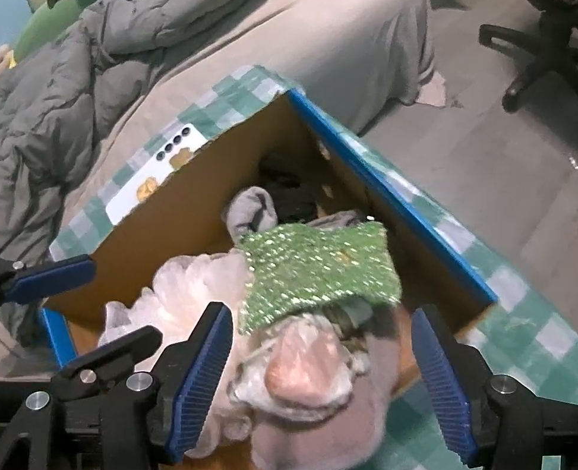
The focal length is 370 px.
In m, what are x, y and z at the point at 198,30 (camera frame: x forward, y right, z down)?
(0.813, -0.246, -0.523)

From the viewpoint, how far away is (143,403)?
72 mm

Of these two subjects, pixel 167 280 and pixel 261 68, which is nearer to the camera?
pixel 167 280

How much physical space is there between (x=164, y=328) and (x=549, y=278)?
3.321 ft

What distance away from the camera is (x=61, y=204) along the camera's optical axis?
31.52 inches

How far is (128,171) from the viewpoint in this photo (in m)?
0.430

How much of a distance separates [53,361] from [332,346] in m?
0.934

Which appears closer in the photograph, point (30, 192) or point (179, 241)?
point (179, 241)

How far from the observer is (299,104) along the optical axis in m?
0.268

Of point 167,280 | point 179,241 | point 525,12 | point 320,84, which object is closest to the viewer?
point 167,280

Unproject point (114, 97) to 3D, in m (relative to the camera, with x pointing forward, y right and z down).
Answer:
(0.806, -0.451, -0.341)

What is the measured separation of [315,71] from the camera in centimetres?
81.2

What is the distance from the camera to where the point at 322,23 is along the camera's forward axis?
0.773 metres

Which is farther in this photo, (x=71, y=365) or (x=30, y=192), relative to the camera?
(x=30, y=192)

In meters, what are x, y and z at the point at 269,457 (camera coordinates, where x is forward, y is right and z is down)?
(0.184, -0.014, 0.130)

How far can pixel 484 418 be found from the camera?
64mm

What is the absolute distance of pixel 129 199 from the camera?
41.4cm

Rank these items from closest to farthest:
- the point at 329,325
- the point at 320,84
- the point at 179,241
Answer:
the point at 329,325 < the point at 179,241 < the point at 320,84

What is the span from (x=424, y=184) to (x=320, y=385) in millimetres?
970

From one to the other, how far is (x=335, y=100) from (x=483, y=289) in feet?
2.785

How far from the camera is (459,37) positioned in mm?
1164

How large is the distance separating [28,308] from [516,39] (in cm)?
168.9

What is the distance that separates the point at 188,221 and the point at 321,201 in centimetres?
12.7
